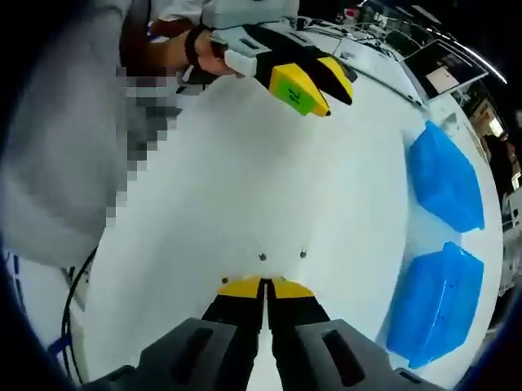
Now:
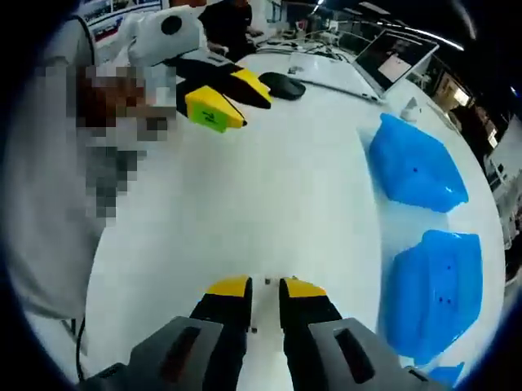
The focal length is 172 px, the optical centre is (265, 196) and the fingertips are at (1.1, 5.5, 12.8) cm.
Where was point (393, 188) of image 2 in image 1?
[423, 195]
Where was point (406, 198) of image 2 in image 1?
[432, 207]
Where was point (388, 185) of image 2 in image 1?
[420, 190]
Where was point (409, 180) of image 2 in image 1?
[439, 192]
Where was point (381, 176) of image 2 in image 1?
[415, 180]
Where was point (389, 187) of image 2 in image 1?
[420, 193]
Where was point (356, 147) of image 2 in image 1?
[398, 145]
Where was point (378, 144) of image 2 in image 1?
[417, 149]
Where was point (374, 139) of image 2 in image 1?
[415, 143]
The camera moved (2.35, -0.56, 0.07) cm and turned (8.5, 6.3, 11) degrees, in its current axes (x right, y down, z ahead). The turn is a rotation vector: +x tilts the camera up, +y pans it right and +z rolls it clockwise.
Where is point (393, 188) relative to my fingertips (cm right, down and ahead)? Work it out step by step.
Same point in image 1: (423, 195)
Lens distortion: too large to triangulate
Depth by eye ≈ 16.2 cm
Right of the camera ≈ 15.1 cm
Down from the camera ≈ -1.0 cm
From the fingertips = (right, down, depth) - fingertips = (15.1, -1.0, 16.2) - (1.1, 5.5, 12.8) = (14.0, -6.5, 3.4) cm
Would the fingertips close on that exact spot? no
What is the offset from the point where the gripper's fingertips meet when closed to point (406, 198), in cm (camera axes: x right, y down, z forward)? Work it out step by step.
Same point in image 1: (432, 207)
Lens distortion: too large to triangulate
Depth by eye ≈ 15.8 cm
Right of the camera ≈ 17.2 cm
Down from the camera ≈ 0.2 cm
From the fingertips = (right, down, depth) - fingertips = (17.2, 0.2, 15.8) - (1.1, 5.5, 12.8) = (16.1, -5.3, 3.0) cm
Would the fingertips close on that exact spot? no
